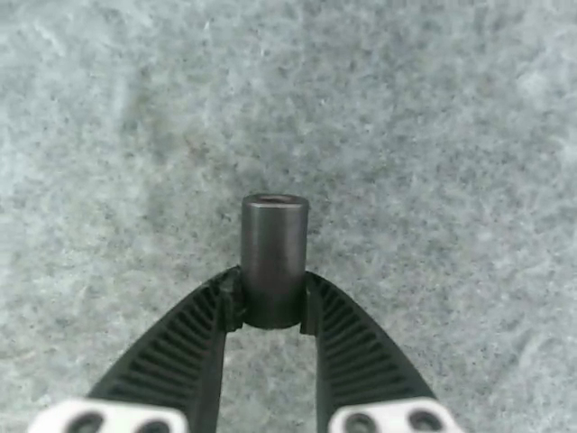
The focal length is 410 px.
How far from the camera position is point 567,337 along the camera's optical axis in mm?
132

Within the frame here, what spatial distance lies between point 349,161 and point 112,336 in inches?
3.90

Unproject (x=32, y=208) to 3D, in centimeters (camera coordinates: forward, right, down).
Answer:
(13.4, -8.2, -0.1)

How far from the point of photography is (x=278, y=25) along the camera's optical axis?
121mm

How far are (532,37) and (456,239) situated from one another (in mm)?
63

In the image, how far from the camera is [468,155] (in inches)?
4.91

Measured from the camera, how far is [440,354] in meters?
0.14

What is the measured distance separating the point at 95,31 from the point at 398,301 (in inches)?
4.96

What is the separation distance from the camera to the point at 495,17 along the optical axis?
4.66 inches

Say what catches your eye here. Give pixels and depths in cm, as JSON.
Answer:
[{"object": "sleeve", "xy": [273, 248], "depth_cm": 11.1}]

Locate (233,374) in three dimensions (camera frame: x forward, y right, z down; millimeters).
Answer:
(139, -17, 55)

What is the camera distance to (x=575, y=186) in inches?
4.91

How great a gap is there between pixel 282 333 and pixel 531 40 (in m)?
0.12

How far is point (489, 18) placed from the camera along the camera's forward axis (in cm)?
11.8

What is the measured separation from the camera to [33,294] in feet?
0.46
